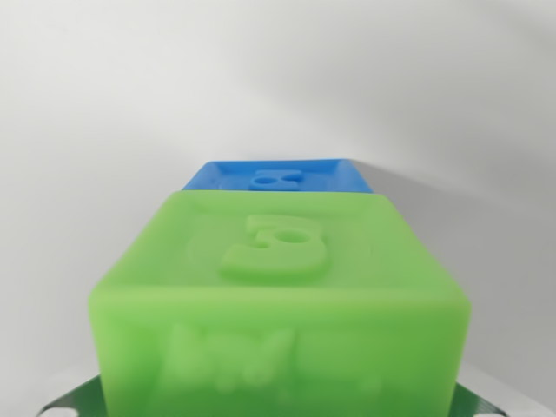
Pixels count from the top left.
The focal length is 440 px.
How far into the scene is the surface at (373,399), counting from the camera in inches? Digits only.
Answer: 3
Depth to the surface at (209,90), please. I need it in inches. Digits only.
Answer: 6
Please tell me the depth of the surface at (416,35) as seen from the camera. I need it in inches. Digits only.
Answer: 6
Could you tell me how far apart the surface at (209,90) and the surface at (534,182) really are in inches? Digits only.
Answer: 5
